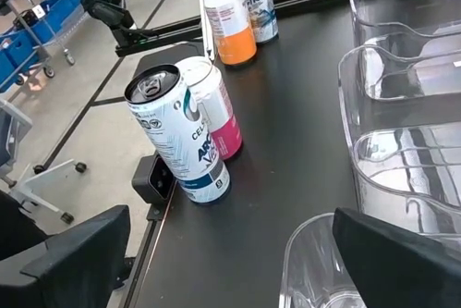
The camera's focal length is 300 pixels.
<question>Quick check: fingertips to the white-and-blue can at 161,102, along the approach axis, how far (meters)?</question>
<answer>Close to 0.159 m.</answer>
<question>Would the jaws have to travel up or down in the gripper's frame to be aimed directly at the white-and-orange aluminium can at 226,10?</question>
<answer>It's up in the gripper's frame.</answer>
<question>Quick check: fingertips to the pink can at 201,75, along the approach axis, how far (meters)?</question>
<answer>Close to 0.228 m.</answer>
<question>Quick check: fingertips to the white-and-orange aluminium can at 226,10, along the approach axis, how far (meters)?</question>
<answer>Close to 0.417 m.</answer>
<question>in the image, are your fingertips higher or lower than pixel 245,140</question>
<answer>In the image, the fingertips appear lower than pixel 245,140.</answer>
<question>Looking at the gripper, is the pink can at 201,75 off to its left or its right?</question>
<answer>For the pink can at 201,75, it's left.</answer>
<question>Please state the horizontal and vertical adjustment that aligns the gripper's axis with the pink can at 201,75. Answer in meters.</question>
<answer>You'd move 0.014 m left and 0.032 m up.</answer>
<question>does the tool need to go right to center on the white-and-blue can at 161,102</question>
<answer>no</answer>
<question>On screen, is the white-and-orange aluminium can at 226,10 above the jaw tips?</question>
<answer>Yes.</answer>
